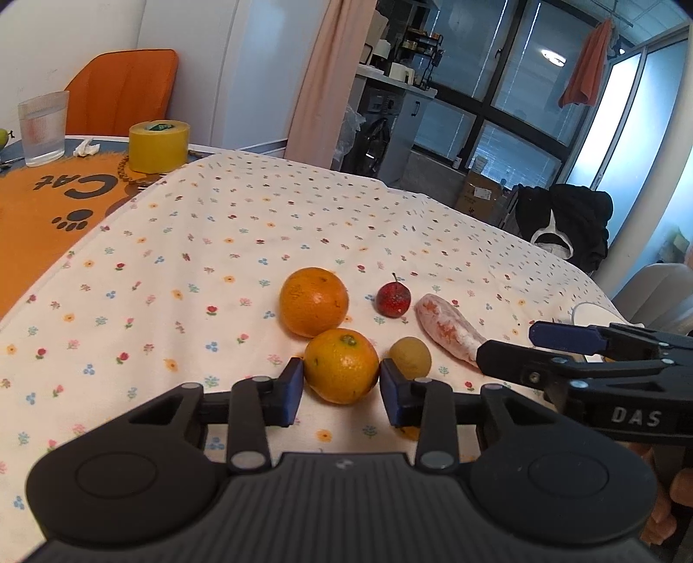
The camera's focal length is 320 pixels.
Q1. Which sits closer to the camera, the spot at [442, 449] or the spot at [494, 35], in this frame?
A1. The spot at [442, 449]

Q2. Measure how much further back the spot at [396, 52] is relative to the spot at [365, 376].
A2. About 197.7 centimetres

Q3. I'd like the distance from the camera to the spot at [429, 364].
A3. About 18.5 centimetres

Q4. Estimate how far the spot at [442, 449] lies from the spot at [429, 364] in the physical scene.
A4. About 12.5 centimetres

